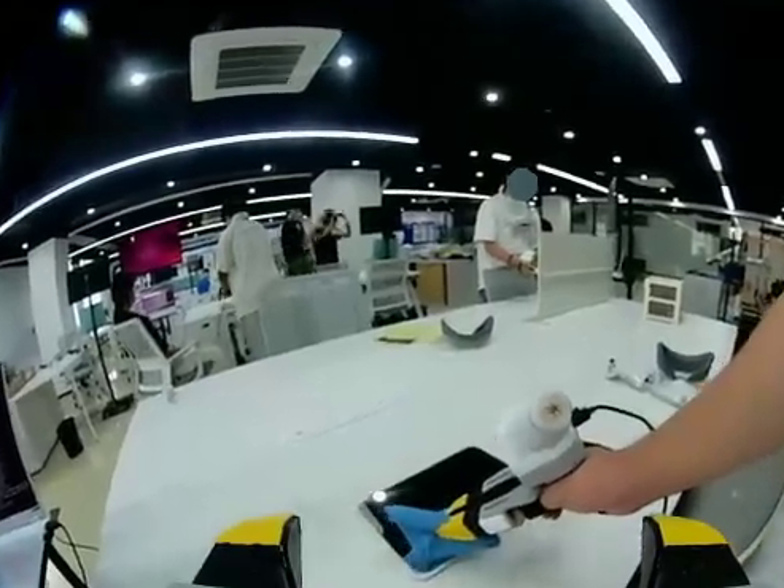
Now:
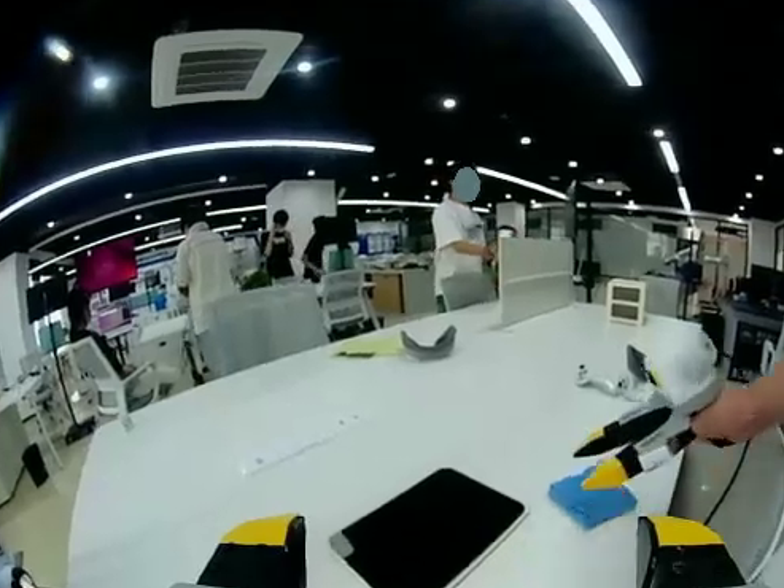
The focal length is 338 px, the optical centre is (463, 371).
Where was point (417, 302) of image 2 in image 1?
[460, 292]
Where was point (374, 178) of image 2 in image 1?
[419, 169]
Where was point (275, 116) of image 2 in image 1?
[318, 109]
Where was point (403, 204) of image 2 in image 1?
[448, 194]
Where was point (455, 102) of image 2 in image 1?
[498, 96]
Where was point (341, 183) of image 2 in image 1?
[385, 173]
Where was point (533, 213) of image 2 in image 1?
[578, 208]
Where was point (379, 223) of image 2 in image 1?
[424, 213]
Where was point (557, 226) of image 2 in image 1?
[602, 221]
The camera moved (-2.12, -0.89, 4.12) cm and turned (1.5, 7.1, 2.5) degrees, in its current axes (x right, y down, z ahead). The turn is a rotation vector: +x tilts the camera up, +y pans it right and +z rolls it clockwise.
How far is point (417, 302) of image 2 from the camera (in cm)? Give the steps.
Same point in image 1: (460, 292)
Lens distortion: small
With the camera's turn undone = (460, 292) rotated by (-1.5, -7.1, -2.5) degrees = (415, 302)
Disparity in x = 415 − 417 = -2 px, too small to triangulate
Estimated depth ≈ 491.9 cm
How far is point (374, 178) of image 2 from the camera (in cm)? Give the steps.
Same point in image 1: (419, 169)
Lens distortion: too large to triangulate
Estimated depth ≈ 543.9 cm
